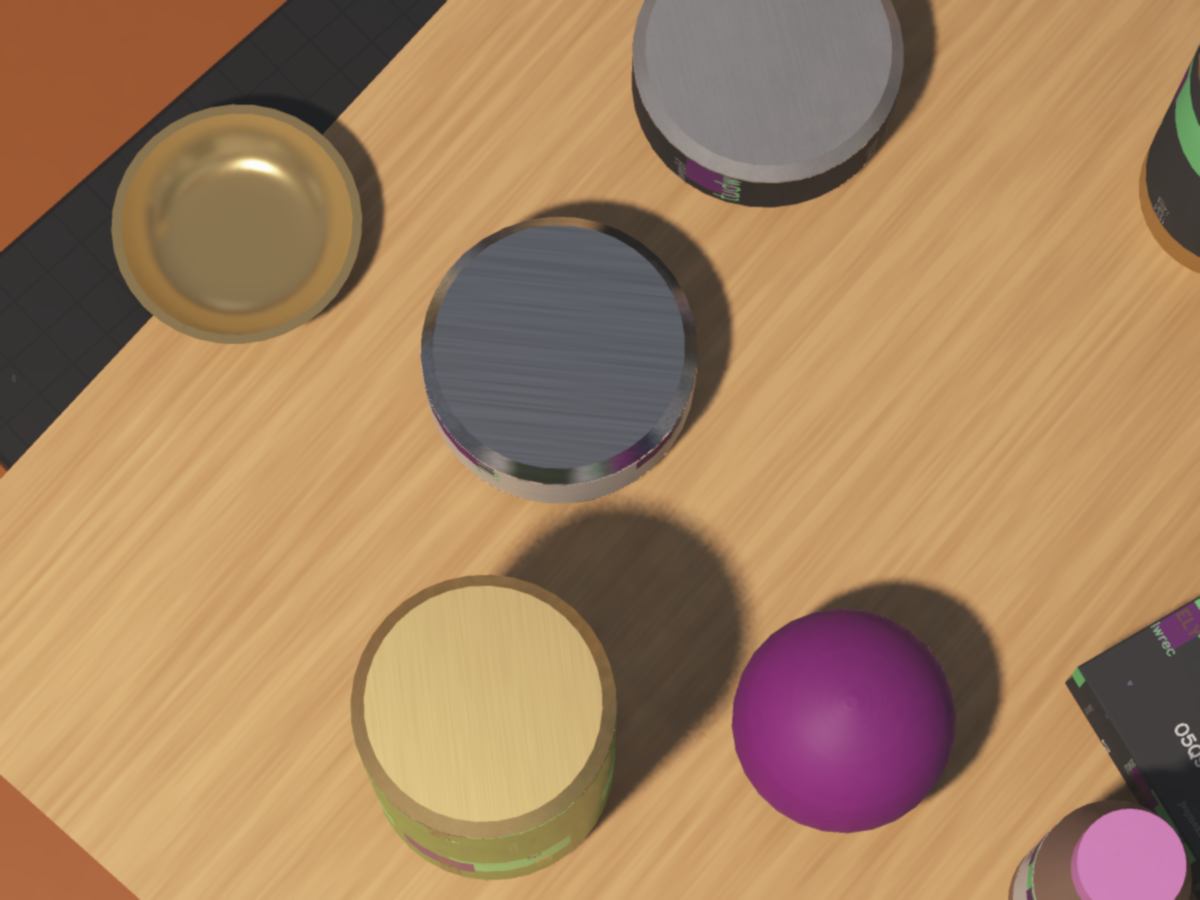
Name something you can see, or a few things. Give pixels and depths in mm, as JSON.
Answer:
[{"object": "can", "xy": [559, 359], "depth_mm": 1074}, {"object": "ball", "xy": [843, 720], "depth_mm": 1017}]

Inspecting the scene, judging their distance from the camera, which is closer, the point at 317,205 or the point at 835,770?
the point at 835,770

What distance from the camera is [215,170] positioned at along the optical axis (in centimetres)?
111.9

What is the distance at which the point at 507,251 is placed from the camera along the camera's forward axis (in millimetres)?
1082

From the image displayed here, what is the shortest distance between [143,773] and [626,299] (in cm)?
20.7

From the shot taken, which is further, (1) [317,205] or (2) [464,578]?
(1) [317,205]

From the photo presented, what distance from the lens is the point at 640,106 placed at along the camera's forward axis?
1.107 meters

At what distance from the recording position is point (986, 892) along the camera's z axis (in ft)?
3.515

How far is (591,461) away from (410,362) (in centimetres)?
7.8

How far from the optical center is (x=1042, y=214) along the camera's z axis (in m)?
1.122

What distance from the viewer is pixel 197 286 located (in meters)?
1.111

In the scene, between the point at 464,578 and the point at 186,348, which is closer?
the point at 464,578

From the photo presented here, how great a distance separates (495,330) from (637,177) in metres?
0.082

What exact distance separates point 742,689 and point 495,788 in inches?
4.10

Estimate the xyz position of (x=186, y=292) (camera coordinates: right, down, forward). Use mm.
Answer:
(-130, -50, 1109)

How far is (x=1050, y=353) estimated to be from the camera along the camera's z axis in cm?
111.1

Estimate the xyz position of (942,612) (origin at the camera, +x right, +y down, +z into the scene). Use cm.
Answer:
(10.6, 5.0, 109.2)

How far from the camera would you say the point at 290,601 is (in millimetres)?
1092
